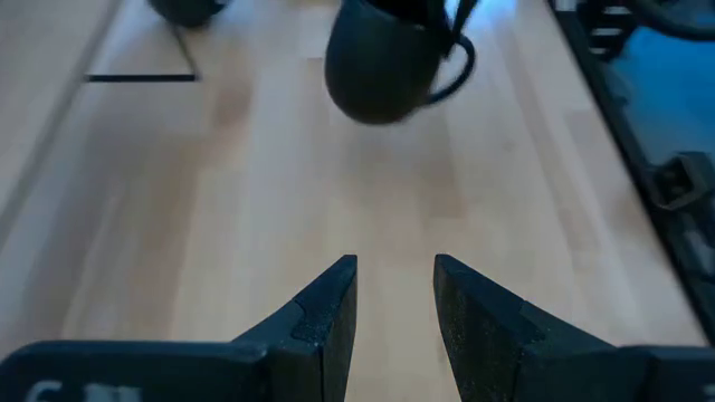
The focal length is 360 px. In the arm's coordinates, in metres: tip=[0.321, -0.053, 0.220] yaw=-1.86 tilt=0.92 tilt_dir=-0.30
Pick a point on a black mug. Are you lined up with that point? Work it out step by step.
Black mug: pixel (380, 61)
Going straight down, the gripper lands at: (371, 373)
Offset right in the picture ≈ 0.006 m
Offset up in the picture ≈ 0.199 m
Picture right, in the arm's axes = (cos(yaw), sin(yaw)) = (cos(-1.86), sin(-1.86)) = (-0.285, -0.958)
Picture up, in the arm's axes = (-sin(yaw), cos(yaw)) = (0.958, -0.285)
Move = offset right × picture right + offset up × picture up = 0.006 × (-0.285, -0.958) + 0.199 × (0.958, -0.285) = (0.189, -0.062) m
Goal = tip + move = (0.321, -0.053) + (0.189, -0.062) = (0.510, -0.115) m
Length of the move = √(0.189² + (-0.062)²) = 0.199 m
Lined up (within 0.02 m)? 0.199 ≥ 0.02, so no
